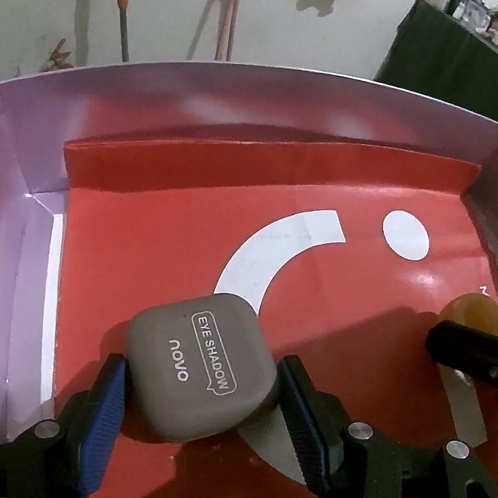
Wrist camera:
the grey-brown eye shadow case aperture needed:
5 centimeters
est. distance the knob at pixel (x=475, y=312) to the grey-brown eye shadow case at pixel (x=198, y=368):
13 centimeters
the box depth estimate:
17 centimeters
